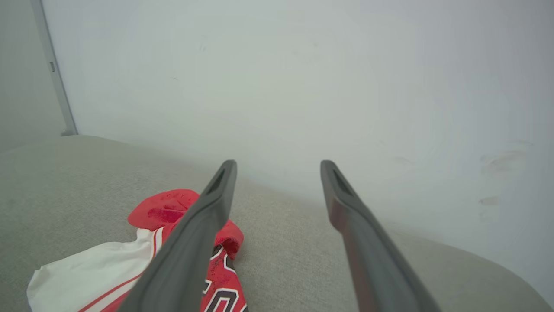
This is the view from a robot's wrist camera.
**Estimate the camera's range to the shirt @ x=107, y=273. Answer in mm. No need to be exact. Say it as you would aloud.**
Two hundred thirty-four millimetres.

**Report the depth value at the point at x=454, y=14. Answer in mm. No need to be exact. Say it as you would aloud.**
Three hundred seventy millimetres.

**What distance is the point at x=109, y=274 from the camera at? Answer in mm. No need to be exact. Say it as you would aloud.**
Two hundred thirty-three millimetres.

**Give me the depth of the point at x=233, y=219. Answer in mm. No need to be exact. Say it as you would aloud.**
Three hundred thirty-nine millimetres.

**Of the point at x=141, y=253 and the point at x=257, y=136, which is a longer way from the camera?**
The point at x=257, y=136.

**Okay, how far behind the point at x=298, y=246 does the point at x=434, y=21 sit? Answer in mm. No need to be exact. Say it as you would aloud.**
Eighty millimetres.

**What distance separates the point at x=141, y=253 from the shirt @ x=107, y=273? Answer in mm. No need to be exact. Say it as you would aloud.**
Thirty-nine millimetres.

